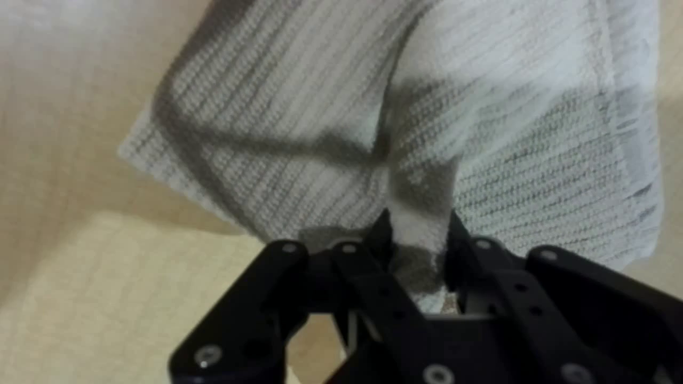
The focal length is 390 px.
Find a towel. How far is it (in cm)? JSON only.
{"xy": [299, 128], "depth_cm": 14.8}
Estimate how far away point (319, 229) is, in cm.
16.0
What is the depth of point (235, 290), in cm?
10.2
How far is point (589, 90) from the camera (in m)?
0.163
